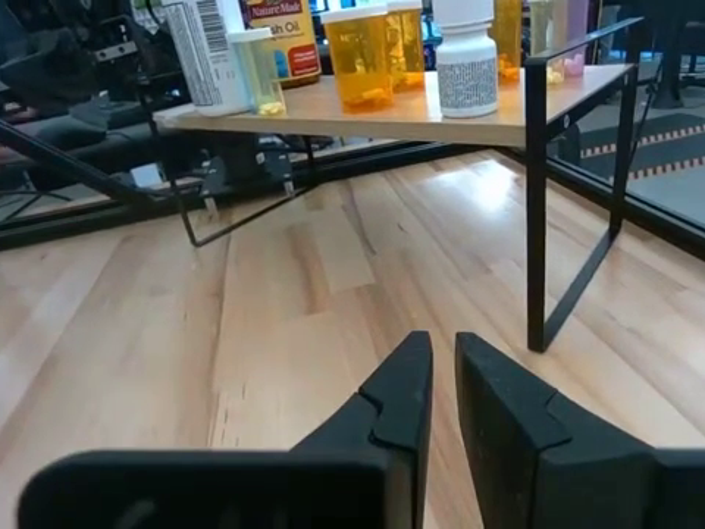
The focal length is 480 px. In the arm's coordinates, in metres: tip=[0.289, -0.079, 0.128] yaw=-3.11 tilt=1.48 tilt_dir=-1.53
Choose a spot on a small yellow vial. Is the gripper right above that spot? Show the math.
Small yellow vial: at (354, 24)
Spot straight below the gripper: below the image
Gap right in the image ≈ -0.034 m
Gap up in the image ≈ 0.263 m
Image right, in the arm's axes = (cos(yaw), sin(yaw)) = (cos(-3.11), sin(-3.11)) = (-1.000, -0.032)
Image up, in the arm's axes = (-sin(yaw), cos(yaw)) = (0.032, -1.000)
Move = gap right · image right + gap up · image up = -0.034 · (-1.000, -0.032) + 0.263 · (0.032, -1.000) = (0.042, -0.262) m
Target = tip + move = (0.289, -0.079) + (0.042, -0.262) = (0.331, -0.341) m
Distance to move = √(0.042² + (-0.262)²) = 0.265 m
Lined up (within 0.02 m)? 0.265 ≥ 0.02, so no
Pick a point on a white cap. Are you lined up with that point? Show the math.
White cap: at (256, 34)
Spot straight below the gripper: below the image
Gap right in the image ≈ -0.113 m
Gap up in the image ≈ 0.313 m
Image right, in the arm's axes = (cos(yaw), sin(yaw)) = (cos(-3.11), sin(-3.11)) = (-1.000, -0.032)
Image up, in the arm's axes = (-sin(yaw), cos(yaw)) = (0.032, -1.000)
Move = gap right · image right + gap up · image up = -0.113 · (-1.000, -0.032) + 0.313 · (0.032, -1.000) = (0.123, -0.309) m
Target = tip + move = (0.289, -0.079) + (0.123, -0.309) = (0.412, -0.388) m
Distance to move = √(0.123² + (-0.309)²) = 0.333 m
Lined up (within 0.02 m)? 0.333 ≥ 0.02, so no
